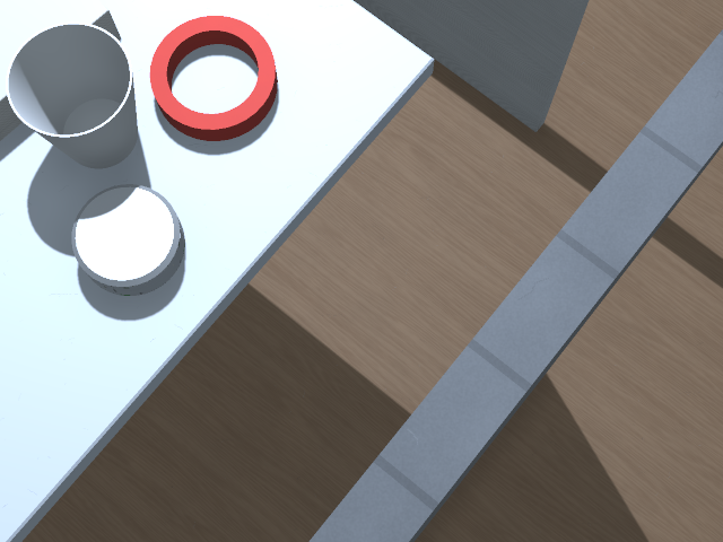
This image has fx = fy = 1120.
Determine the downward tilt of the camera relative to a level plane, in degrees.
74°
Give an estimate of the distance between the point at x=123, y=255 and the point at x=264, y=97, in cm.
17 cm
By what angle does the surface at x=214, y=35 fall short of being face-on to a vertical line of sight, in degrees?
88°
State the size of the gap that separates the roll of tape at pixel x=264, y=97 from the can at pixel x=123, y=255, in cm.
6 cm
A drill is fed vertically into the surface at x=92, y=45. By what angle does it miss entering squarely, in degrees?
81°
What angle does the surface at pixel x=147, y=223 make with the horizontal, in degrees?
0°
